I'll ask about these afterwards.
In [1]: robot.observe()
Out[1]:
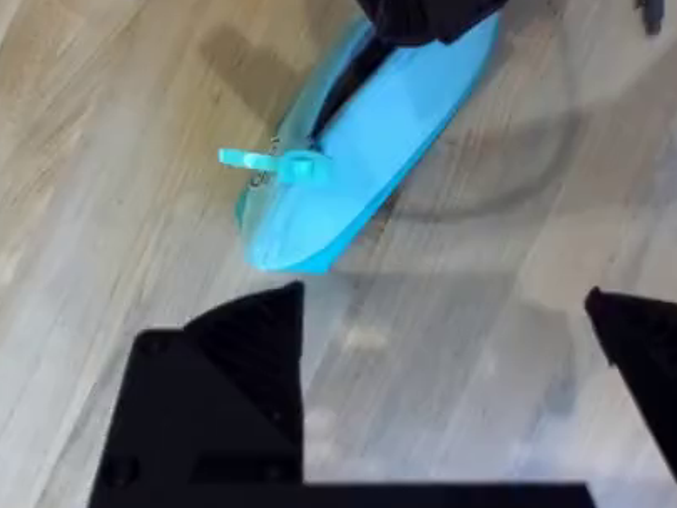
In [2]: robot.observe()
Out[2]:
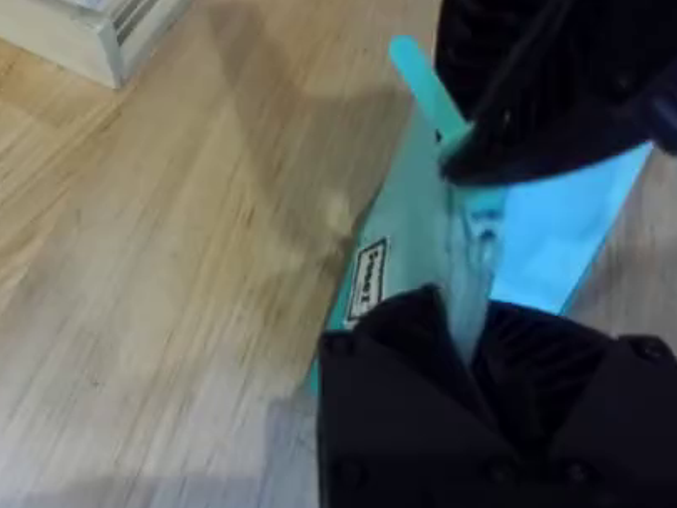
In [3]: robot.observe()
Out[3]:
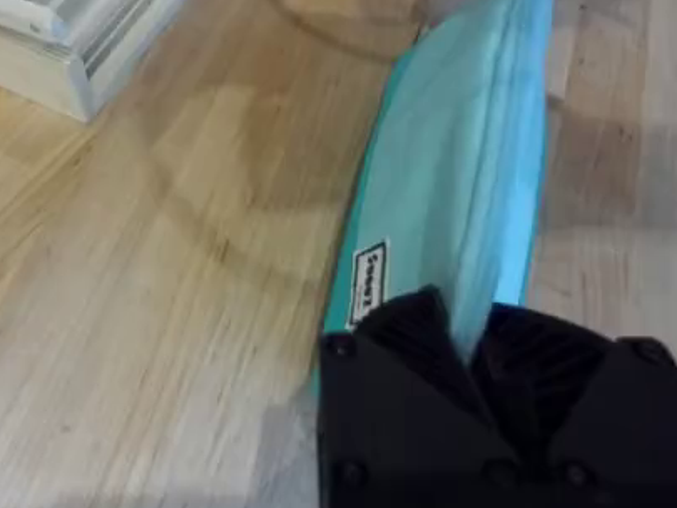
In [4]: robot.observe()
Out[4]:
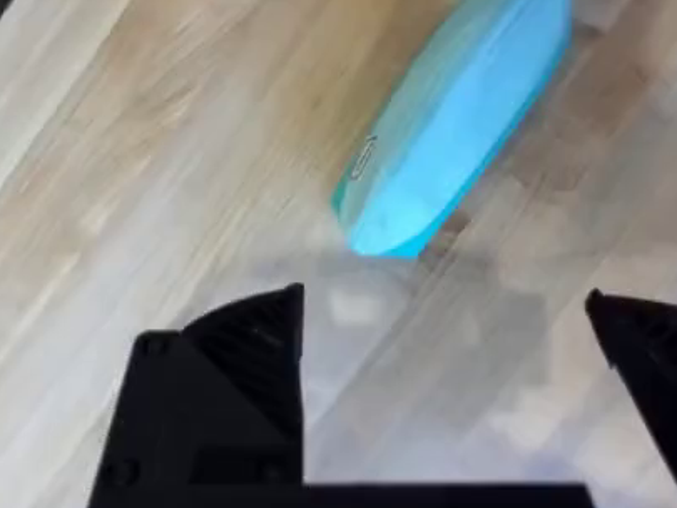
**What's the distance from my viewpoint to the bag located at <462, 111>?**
Approximately 38.2 cm.

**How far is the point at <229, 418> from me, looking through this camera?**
The camera is 14.7 cm from the point at <229, 418>.

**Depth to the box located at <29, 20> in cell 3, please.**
Looks like 25.4 cm.

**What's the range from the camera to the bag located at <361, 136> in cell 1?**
Looks like 33.9 cm.

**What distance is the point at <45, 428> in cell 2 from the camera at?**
Roughly 24.0 cm from the viewpoint.

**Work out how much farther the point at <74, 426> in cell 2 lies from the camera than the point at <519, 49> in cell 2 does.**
The point at <74, 426> in cell 2 is 7.0 cm farther back.

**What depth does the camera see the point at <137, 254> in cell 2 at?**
About 27.6 cm.

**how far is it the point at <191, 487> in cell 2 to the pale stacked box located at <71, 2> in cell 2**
Roughly 21.9 cm in a straight line.

